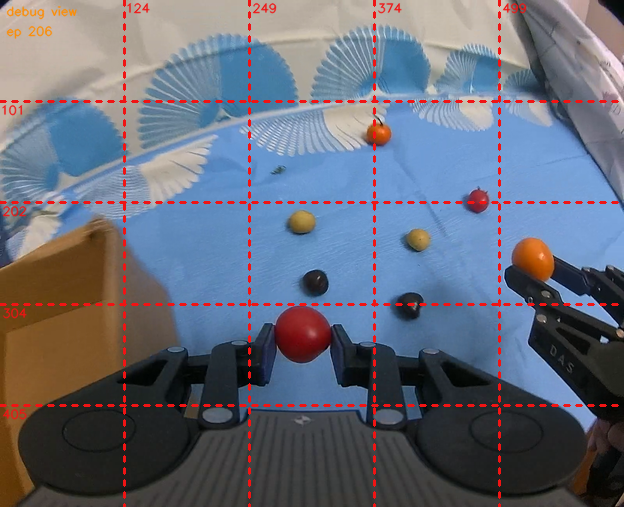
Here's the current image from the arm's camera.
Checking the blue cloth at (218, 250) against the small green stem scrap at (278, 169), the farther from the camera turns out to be the small green stem scrap.
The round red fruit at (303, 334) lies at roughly 13.2 centimeters from the camera.
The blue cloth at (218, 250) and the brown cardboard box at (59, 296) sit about 19.7 centimeters from each other.
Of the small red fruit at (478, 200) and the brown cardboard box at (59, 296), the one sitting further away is the small red fruit.
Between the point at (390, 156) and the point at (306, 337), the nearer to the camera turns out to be the point at (306, 337).
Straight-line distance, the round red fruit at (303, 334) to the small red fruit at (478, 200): 32.4 centimeters.
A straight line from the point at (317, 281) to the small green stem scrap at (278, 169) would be 18.2 centimeters long.
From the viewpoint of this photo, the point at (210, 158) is 38.4 centimeters away.
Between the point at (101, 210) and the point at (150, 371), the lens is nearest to the point at (150, 371).
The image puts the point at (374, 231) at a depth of 32.8 centimeters.
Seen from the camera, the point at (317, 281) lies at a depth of 27.9 centimeters.
